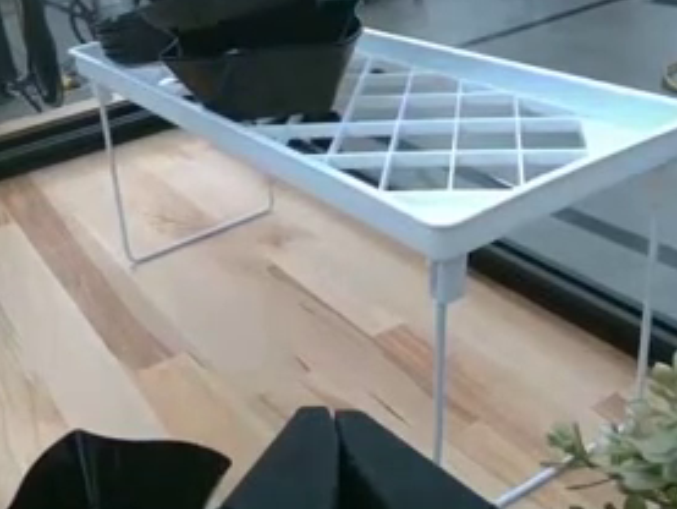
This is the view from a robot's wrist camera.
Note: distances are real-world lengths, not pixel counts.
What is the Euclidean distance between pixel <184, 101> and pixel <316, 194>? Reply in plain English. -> My estimate is 11.9 cm.
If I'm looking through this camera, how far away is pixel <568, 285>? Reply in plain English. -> Roughly 47.9 cm.
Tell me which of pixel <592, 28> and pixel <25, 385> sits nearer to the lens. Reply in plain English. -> Should be pixel <25, 385>.
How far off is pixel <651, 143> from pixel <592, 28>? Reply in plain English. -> ~335.4 cm
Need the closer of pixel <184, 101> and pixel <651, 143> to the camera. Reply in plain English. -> Going with pixel <651, 143>.
